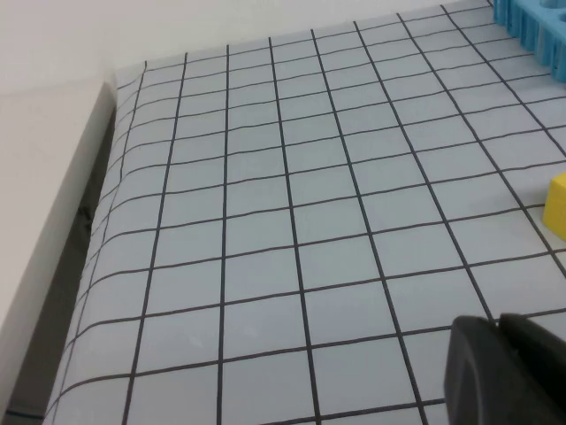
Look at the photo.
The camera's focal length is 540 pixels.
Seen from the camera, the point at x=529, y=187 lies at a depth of 337 mm.
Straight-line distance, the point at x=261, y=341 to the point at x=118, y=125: 288 mm.
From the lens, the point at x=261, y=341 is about 276 mm away.
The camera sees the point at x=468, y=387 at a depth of 98 mm.
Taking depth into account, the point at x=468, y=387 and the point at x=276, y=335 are 186 mm apart.
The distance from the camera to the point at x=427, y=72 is 471 mm.
